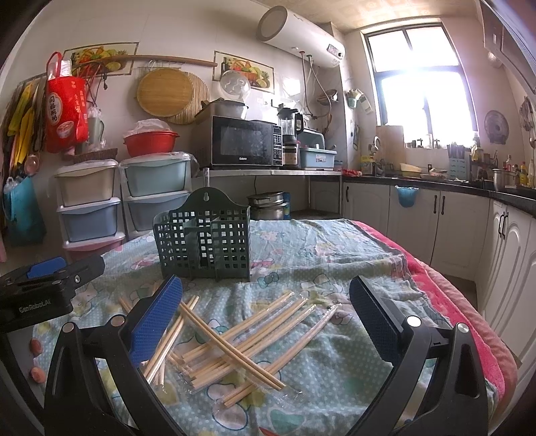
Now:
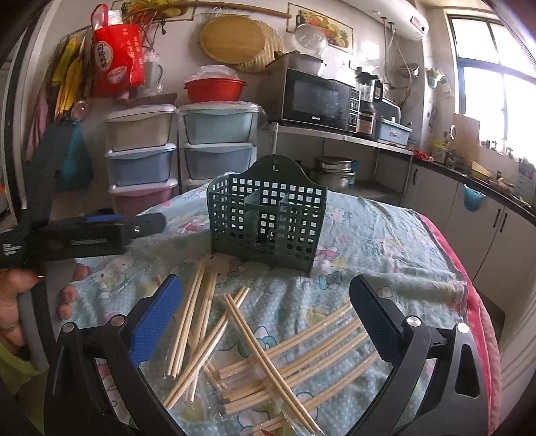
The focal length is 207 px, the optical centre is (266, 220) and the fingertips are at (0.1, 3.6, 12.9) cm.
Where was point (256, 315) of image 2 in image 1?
[207, 312]
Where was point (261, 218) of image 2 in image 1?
[200, 237]
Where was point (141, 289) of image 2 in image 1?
[107, 310]
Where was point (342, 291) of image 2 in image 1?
[280, 285]
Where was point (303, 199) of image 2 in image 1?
[231, 218]
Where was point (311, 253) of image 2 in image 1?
[246, 259]
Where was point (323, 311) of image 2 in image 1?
[266, 301]
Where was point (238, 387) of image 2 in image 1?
[201, 366]
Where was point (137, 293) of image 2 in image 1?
[104, 313]
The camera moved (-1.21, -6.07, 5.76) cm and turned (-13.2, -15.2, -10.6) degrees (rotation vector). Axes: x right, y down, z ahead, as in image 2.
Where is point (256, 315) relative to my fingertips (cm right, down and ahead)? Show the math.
Match in image 1: (207, 312)
Lens distortion: large, but it has little effect on this depth
Without the rotation = (207, 312) rotated by (13.2, 15.2, 10.6) degrees = (255, 251)
Shift in y = 251 - 315 = -64 px
Pixels from centre = 251 - 220 = 31 px
Depth = (focal length * move down - pixels from centre * move ahead) / shift = (207 * (-6.07) - 31 * 5.76) / (-64) = (-1256.49 - 178.56) / (-64) = -1435.05 / (-64) = 22.4 cm
Right of the camera: about -1.1 cm
Down from the camera: about 11.1 cm
Offset = (right, down, depth) - fingertips = (-1.1, 11.1, 22.4) - (0.1, 3.6, 12.9) = (-1.2, 7.5, 9.5) cm
If I closed now, would that point be between the fingertips? no
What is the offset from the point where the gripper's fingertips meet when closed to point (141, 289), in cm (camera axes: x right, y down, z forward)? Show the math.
Match in image 1: (107, 310)
Lens distortion: too large to triangulate
Depth: about 23.8 cm
Right of the camera: about -17.4 cm
Down from the camera: about 9.6 cm
Offset = (right, down, depth) - fingertips = (-17.4, 9.6, 23.8) - (0.1, 3.6, 12.9) = (-17.5, 6.0, 10.9) cm
If I closed now, would that point be between the fingertips? no
